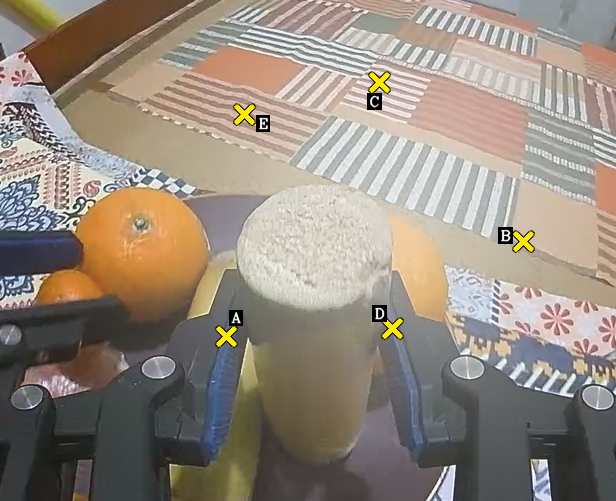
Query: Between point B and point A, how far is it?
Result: I'd say 18.8 inches.
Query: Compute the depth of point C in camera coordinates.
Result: I'd estimate 27.0 inches.
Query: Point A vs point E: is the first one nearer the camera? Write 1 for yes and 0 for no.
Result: 1
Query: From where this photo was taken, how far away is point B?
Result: Point B sits about 19.0 inches away.
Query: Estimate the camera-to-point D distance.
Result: The camera is 3.7 inches from point D.
